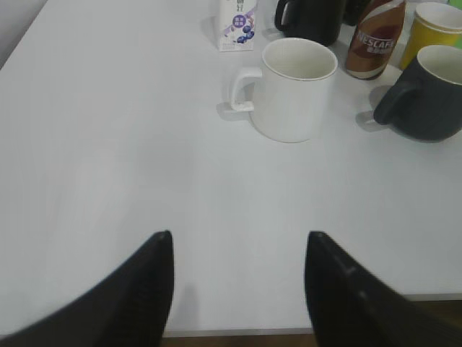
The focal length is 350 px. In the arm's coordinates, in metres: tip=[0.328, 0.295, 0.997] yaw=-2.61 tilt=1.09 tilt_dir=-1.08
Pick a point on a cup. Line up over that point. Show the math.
Cup: at (292, 93)
Where the gripper would land: below the picture
Offset right in the picture ≈ 0.067 m
Offset up in the picture ≈ 0.240 m
Picture right, in the arm's axes = (cos(yaw), sin(yaw)) = (cos(-2.61), sin(-2.61)) = (-0.862, -0.507)
Picture up, in the arm's axes = (-sin(yaw), cos(yaw)) = (0.507, -0.862)
Move = offset right × picture right + offset up × picture up = 0.067 × (-0.862, -0.507) + 0.240 × (0.507, -0.862) = (0.064, -0.241) m
New position = tip + move = (0.328, 0.295) + (0.064, -0.241) = (0.392, 0.054) m
Length of the move = √(0.064² + (-0.241)²) = 0.249 m
Lined up before the move (within 0.02 m)? 0.249 ≥ 0.02, so no
